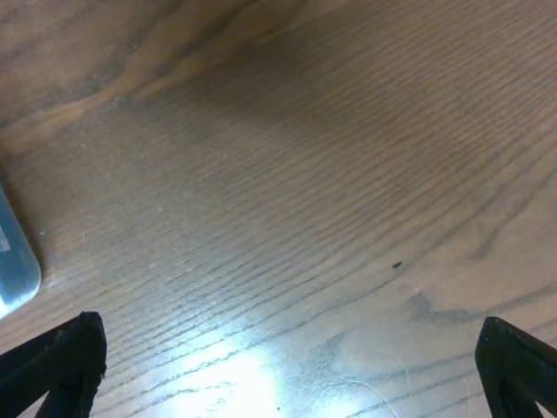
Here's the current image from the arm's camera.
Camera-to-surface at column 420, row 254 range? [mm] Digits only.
234
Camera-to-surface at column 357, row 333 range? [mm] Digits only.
236
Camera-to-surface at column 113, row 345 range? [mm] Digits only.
228
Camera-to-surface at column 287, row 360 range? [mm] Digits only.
235
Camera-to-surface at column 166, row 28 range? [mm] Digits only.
214
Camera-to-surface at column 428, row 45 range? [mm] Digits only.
223
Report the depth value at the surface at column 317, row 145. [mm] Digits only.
224
